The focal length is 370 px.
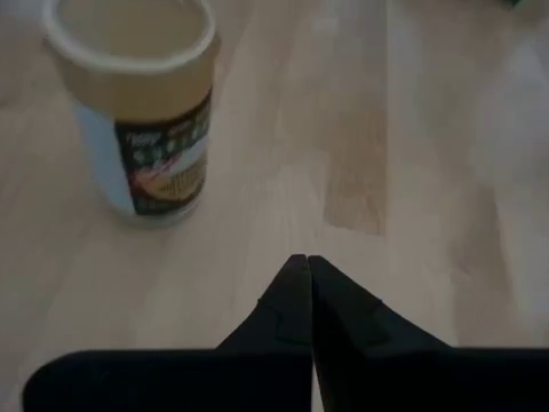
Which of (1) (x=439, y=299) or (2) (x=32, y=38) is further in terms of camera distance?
(2) (x=32, y=38)

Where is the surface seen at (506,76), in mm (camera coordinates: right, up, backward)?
(230, 129, -364)

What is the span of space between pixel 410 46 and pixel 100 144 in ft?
1.031

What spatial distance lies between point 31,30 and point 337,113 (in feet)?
0.781

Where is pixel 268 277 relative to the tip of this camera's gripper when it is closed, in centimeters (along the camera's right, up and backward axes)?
(-1.4, -2.1, -10.1)

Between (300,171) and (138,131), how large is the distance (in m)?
0.128

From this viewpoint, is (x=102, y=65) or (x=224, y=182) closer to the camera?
(x=102, y=65)

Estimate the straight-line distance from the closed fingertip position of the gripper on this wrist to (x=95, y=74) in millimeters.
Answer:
97

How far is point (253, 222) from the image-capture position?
0.743ft

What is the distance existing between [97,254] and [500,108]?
1.147ft

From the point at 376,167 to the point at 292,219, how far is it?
0.266 ft

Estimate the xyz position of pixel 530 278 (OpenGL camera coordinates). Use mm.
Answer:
(171, -49, -244)

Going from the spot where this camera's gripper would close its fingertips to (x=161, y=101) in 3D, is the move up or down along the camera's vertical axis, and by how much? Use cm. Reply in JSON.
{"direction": "up", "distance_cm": 5.9}

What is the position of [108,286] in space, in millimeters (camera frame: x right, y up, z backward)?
(-86, -42, -192)

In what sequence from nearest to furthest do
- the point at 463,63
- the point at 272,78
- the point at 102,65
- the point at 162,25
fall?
the point at 102,65 < the point at 162,25 < the point at 272,78 < the point at 463,63

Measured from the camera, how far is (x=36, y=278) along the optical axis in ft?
0.613

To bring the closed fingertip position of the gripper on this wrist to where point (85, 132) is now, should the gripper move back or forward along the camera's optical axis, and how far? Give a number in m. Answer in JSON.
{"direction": "forward", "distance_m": 0.047}

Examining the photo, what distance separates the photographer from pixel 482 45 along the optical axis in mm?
384

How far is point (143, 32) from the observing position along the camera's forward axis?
6.05 inches

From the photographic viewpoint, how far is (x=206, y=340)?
7.36 inches

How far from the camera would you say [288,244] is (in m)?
0.223

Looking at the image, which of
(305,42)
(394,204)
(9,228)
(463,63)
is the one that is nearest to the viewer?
(9,228)

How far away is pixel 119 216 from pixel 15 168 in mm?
69

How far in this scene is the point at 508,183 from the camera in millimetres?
286

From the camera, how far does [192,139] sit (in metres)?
0.166

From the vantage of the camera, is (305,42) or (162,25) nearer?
(162,25)

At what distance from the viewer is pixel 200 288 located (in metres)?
0.200
